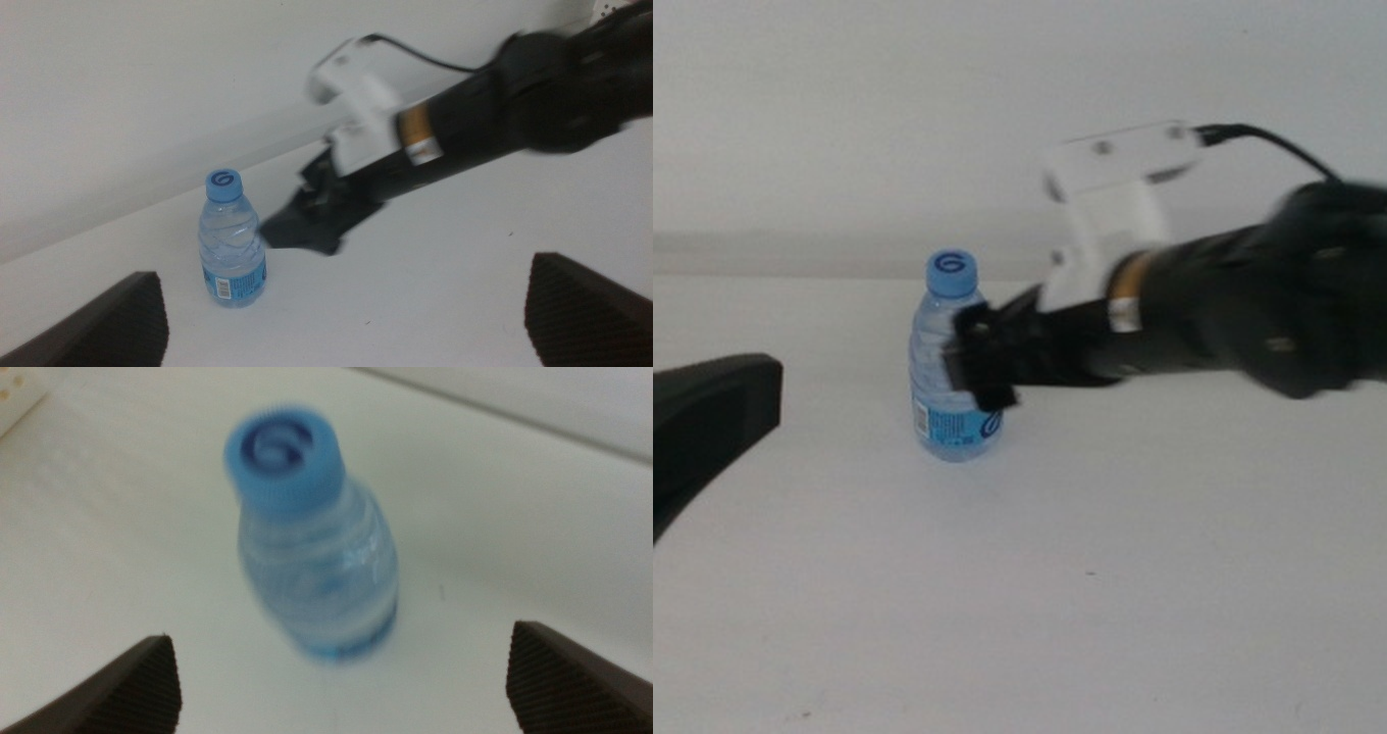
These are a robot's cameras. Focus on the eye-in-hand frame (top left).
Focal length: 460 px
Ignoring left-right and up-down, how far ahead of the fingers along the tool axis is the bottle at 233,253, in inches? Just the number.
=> 11.5
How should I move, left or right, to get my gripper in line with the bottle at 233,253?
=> left
